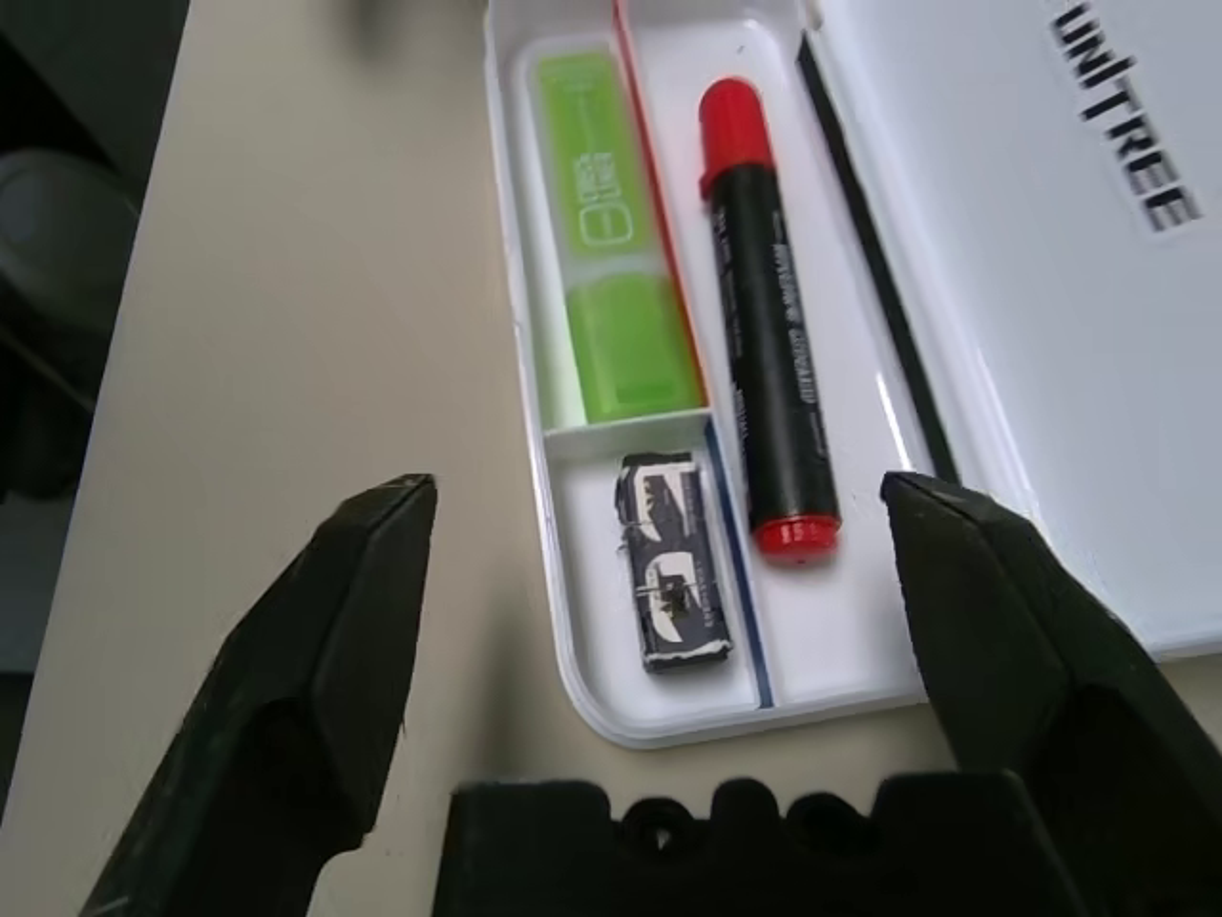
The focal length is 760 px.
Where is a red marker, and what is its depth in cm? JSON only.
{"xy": [791, 488], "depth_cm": 14.9}
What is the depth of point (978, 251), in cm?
16.2
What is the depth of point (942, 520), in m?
0.102
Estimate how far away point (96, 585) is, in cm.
15.6
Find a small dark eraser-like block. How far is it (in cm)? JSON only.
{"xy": [659, 501], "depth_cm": 15.0}
